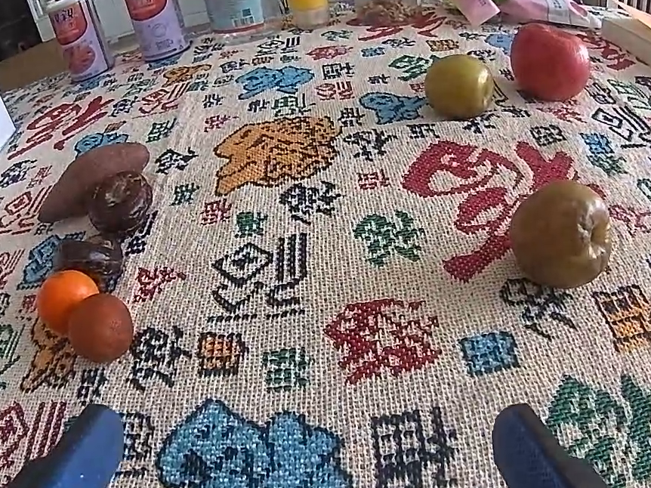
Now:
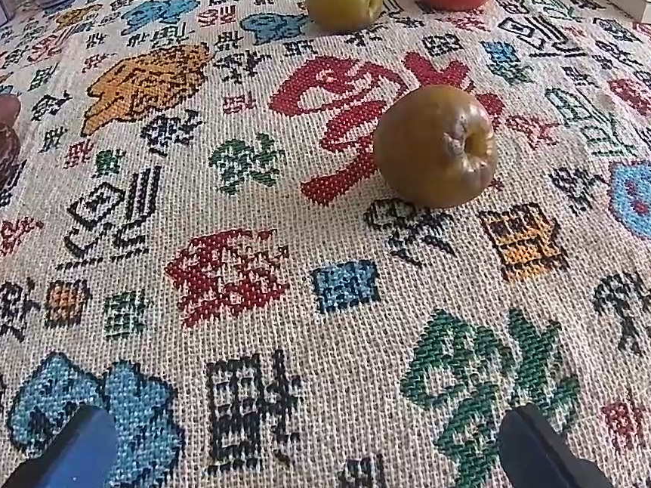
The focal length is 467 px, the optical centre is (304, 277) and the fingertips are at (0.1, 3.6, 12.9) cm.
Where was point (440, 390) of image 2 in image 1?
[570, 442]
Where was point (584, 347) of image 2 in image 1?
out of view
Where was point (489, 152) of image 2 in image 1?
[606, 241]
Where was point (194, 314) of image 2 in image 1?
[356, 373]
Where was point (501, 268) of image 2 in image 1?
[613, 341]
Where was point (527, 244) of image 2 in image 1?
[632, 320]
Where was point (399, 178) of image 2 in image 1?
[534, 262]
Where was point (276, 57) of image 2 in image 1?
[402, 138]
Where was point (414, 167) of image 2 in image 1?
[550, 253]
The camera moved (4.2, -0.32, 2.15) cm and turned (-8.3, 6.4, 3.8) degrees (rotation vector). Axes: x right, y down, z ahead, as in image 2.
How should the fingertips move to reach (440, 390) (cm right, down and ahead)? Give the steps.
Match in image 1: (570, 442)
Lens distortion: too large to triangulate
Estimated depth ≈ 14.3 cm
Right of the camera ≈ 4.4 cm
Down from the camera ≈ 3.6 cm
From the fingertips = (right, down, depth) - fingertips = (4.4, 3.6, 14.3) - (0.1, 3.6, 12.9) = (4.3, 0.0, 1.4) cm
Between the fingers? maybe
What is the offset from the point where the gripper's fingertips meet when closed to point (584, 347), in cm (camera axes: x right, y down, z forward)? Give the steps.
Match in image 1: out of view, so can't triangulate
Estimated depth ≈ 14.2 cm
Right of the camera ≈ 9.9 cm
Down from the camera ≈ 2.5 cm
From the fingertips = (right, down, depth) - fingertips = (9.9, 2.5, 14.2) - (0.1, 3.6, 12.9) = (9.8, -1.1, 1.3) cm
Between the fingers? no
